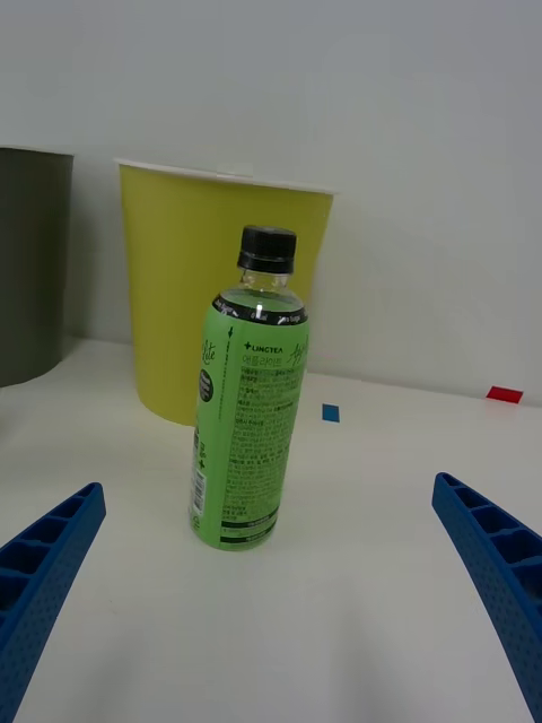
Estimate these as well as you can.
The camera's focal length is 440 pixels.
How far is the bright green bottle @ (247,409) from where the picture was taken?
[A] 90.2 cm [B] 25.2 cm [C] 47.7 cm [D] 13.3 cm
[B] 25.2 cm
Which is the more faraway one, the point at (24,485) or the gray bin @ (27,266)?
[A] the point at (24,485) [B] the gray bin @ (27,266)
[B] the gray bin @ (27,266)
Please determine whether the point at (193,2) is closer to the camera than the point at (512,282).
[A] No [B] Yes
[B] Yes
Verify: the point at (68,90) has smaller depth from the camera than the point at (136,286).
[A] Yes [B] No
[B] No
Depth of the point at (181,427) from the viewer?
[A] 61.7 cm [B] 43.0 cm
[B] 43.0 cm
